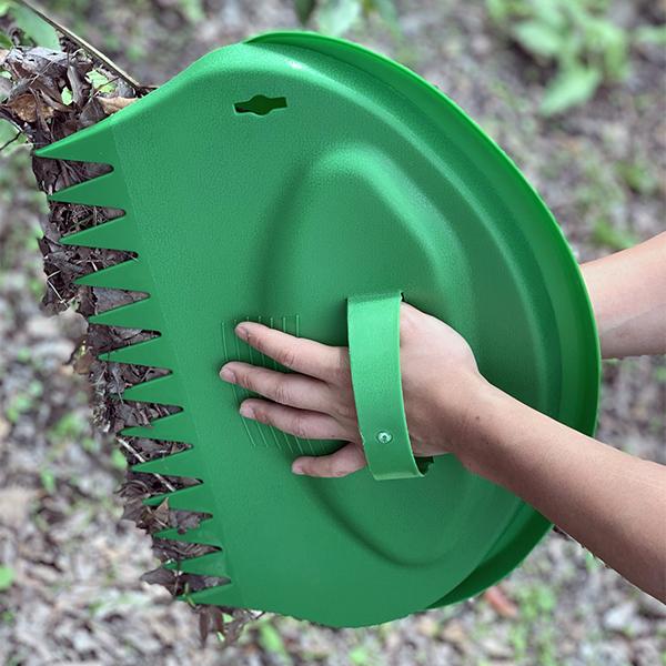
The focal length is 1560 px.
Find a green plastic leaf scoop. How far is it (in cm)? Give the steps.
Pixel: (331, 268)
Edge pixels: (246, 41), (420, 609)
Span in pixels = sqrt((420 - 246)^2 + (609 - 41)^2) = 594 px
Actual span ≈ 38.2 cm
Depth = focal length * actual span / span in pixels = 1560 * 38.2 / 594 = 100.3 cm
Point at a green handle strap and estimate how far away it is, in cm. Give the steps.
Pixel: (381, 385)
Edge pixels: (367, 296), (392, 476)
Span in pixels = sqrt((392 - 367)^2 + (476 - 296)^2) = 182 px
Actual span ≈ 11.4 cm
Depth = focal length * actual span / span in pixels = 1560 * 11.4 / 182 = 97.7 cm
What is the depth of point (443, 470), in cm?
107.4
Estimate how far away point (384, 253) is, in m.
0.99
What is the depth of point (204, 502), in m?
1.12
